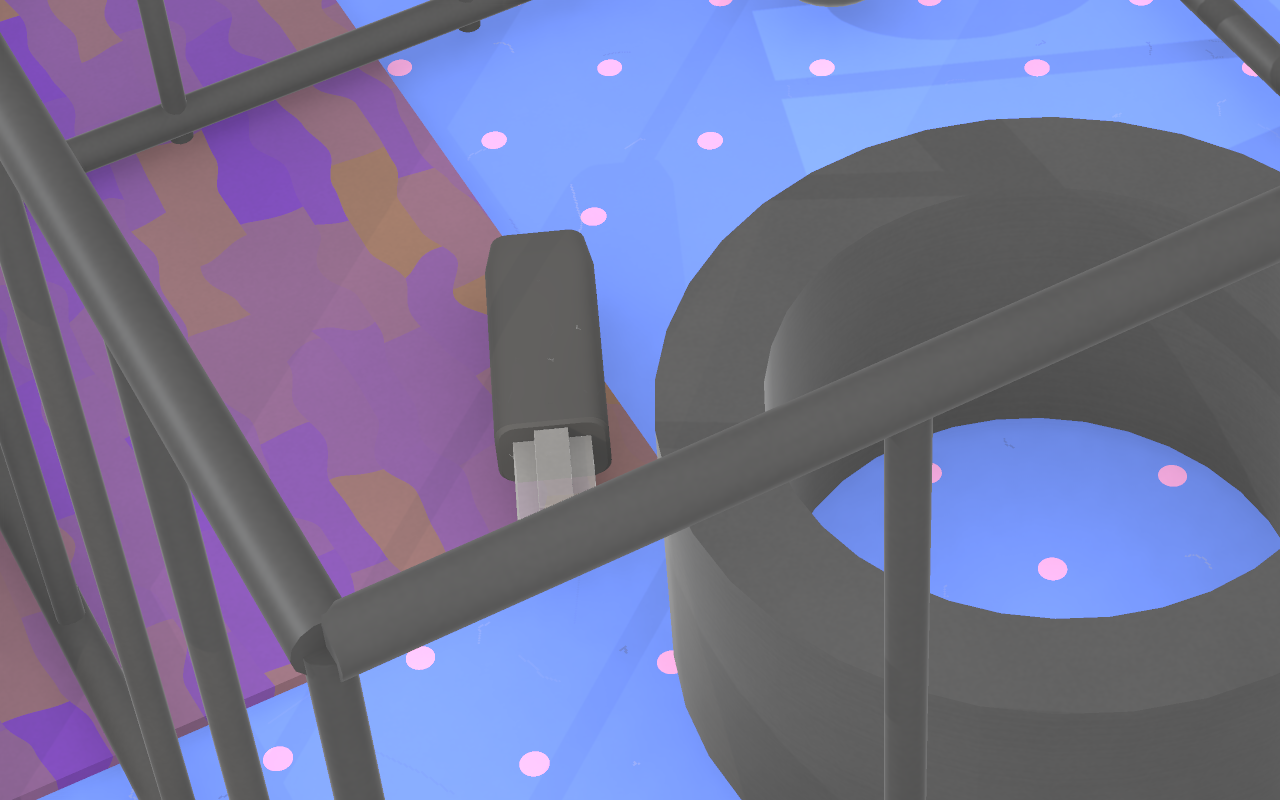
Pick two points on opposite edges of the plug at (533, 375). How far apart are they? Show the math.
Actual span ≈ 1.7 cm
Endpoints: (491, 379), (603, 369)
Apparent span = sqrt((603 - 491)^2 + (379 - 369)^2) = 112 px
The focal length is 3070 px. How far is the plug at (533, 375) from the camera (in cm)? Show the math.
Depth = focal length * actual span / apparent span = 3070 * 1.7 / 112 = 46.6 cm
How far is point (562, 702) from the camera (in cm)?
43.4
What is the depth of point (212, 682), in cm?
31.1
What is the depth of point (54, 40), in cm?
53.4
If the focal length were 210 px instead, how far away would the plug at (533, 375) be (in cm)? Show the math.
Depth = focal length * actual span / apparent span = 210 * 1.7 / 112 = 3.2 cm
